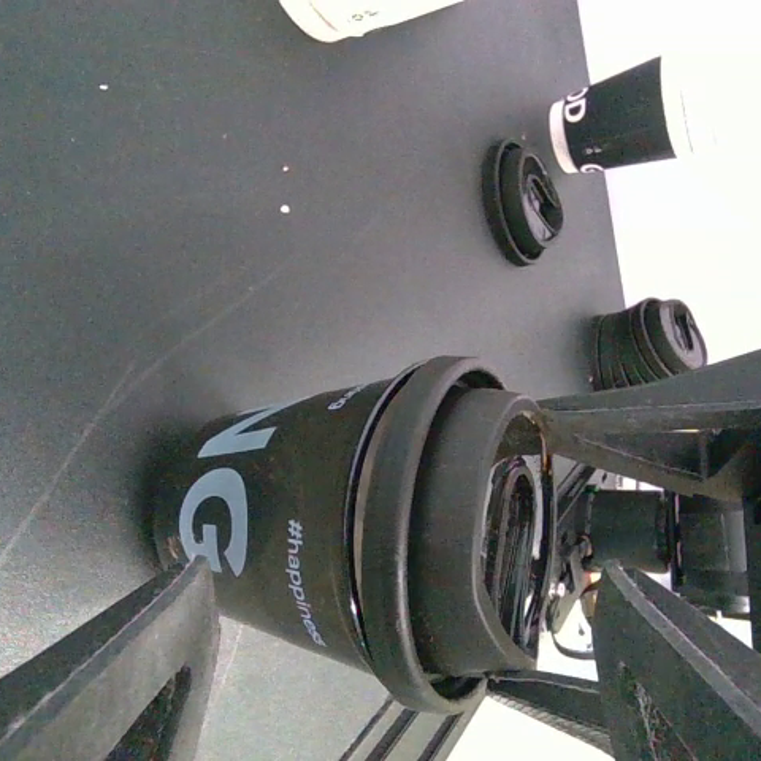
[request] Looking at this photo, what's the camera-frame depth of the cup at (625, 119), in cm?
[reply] 49.0 cm.
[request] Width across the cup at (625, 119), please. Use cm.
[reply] 7.1 cm.
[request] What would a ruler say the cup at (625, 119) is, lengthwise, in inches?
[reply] 4.3 in.
